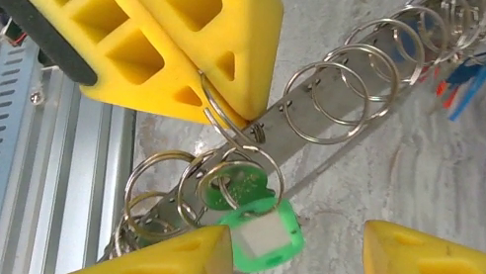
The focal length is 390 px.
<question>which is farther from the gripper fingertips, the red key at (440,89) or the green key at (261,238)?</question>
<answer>the red key</answer>
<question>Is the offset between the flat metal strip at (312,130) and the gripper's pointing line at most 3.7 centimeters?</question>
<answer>yes</answer>
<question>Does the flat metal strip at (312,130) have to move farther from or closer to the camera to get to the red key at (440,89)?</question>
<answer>farther</answer>
